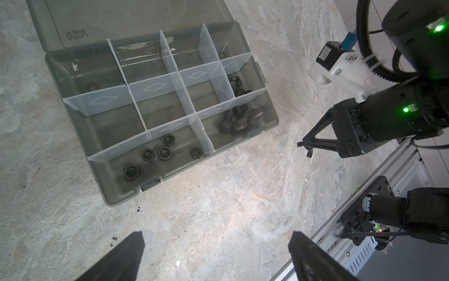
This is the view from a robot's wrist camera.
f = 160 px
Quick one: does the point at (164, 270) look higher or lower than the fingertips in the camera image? lower
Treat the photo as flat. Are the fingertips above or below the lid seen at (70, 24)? below
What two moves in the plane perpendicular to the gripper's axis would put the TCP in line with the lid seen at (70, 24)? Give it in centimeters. 23.0 cm left and 13.9 cm up
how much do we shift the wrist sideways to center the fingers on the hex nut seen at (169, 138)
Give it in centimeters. 8.4 cm left
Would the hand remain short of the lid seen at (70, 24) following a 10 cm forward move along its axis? yes
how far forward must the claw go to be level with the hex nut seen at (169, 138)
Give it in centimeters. 18.2 cm
